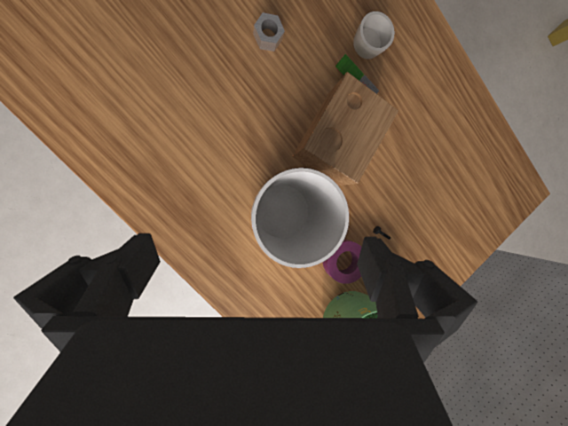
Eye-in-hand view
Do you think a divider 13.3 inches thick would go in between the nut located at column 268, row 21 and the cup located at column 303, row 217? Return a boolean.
False
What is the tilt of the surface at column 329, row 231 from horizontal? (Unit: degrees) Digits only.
87
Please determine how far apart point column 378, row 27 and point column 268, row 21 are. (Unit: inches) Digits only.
5.8
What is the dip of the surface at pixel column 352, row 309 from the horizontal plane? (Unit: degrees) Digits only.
87
